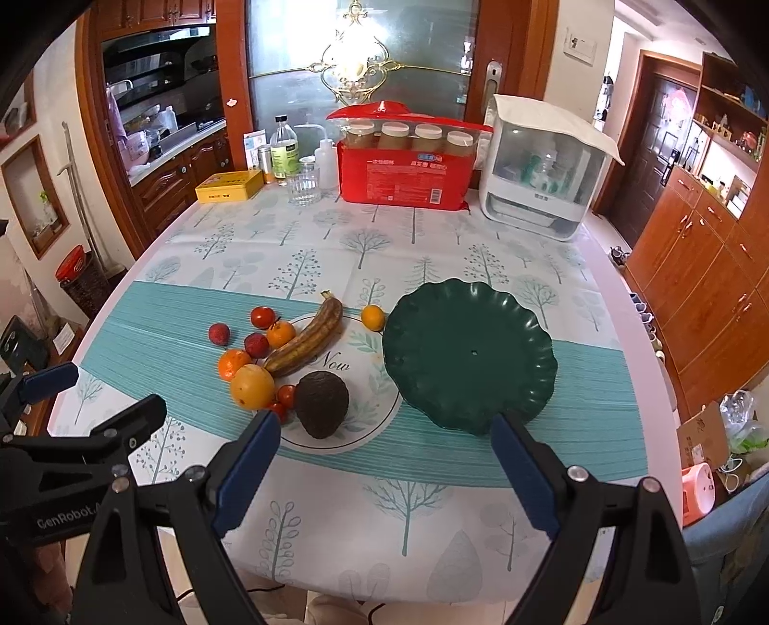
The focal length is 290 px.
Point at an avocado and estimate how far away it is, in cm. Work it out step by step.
Location: (321, 395)
Opposite edges: (306, 374), (337, 428)
Size in pixels = sqrt((337 - 306)^2 + (428 - 374)^2) = 62 px
Real size ≈ 6.6 cm
Depth = focal length * real size / size in pixels = 290 * 6.6 / 62 = 30.9 cm
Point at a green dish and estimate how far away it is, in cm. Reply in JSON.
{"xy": [468, 355], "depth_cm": 38.3}
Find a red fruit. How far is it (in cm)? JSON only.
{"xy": [257, 345], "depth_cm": 35.7}
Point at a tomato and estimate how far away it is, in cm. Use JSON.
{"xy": [263, 318], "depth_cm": 38.8}
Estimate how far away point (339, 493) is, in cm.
27.7
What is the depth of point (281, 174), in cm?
67.3
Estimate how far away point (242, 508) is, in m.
0.076
